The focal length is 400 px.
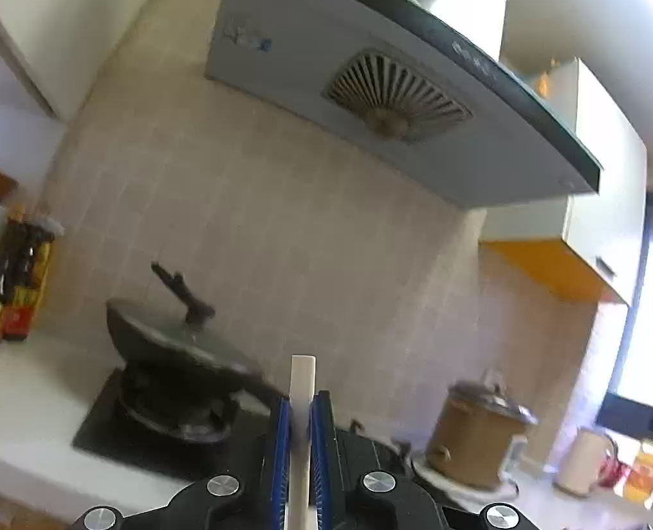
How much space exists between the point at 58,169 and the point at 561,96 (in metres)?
1.509

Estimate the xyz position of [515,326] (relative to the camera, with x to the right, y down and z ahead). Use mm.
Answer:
(694, 207, 1327)

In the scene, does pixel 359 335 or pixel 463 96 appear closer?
pixel 463 96

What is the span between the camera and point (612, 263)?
1.044 m

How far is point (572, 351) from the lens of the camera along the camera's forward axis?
1285mm

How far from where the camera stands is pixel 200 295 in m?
0.937

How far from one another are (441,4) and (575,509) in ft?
4.669

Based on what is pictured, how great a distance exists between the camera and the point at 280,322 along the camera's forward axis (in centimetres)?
101.1

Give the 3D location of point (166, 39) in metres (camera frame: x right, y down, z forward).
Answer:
(-0.420, -0.633, 0.895)

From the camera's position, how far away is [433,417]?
1194 mm

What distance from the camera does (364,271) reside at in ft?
3.607

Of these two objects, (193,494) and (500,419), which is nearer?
(193,494)

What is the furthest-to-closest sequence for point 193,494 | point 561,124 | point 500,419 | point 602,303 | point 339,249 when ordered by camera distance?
point 602,303, point 339,249, point 500,419, point 561,124, point 193,494

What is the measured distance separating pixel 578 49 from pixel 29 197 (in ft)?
6.016

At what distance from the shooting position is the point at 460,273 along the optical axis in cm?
122.5

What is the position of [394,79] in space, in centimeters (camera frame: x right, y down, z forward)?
(14.8, -40.3, 78.5)

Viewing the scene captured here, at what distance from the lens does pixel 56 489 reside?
300mm

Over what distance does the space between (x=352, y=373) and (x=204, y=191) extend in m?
0.636

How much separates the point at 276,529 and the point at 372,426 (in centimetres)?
113.1

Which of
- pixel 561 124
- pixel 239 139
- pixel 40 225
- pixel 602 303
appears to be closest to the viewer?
pixel 40 225

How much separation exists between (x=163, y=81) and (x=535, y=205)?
1.097 m

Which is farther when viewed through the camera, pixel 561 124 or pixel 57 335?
pixel 57 335

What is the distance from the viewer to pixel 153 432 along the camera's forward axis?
541 mm
